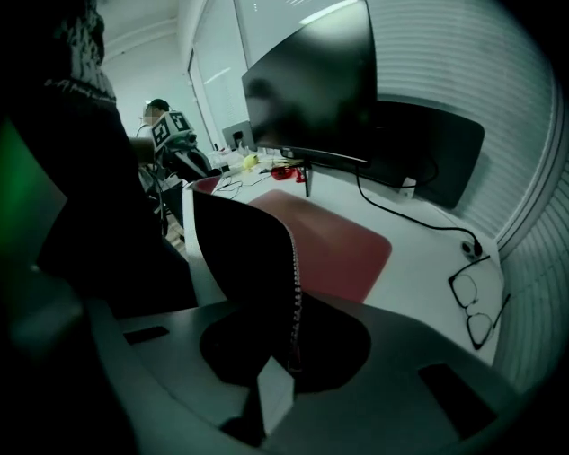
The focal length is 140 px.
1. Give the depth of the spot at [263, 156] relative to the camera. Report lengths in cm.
approximately 82.8 centimetres
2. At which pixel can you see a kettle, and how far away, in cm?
not in the image
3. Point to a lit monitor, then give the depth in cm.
not visible
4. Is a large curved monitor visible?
yes
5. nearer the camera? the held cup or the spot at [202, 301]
not in frame
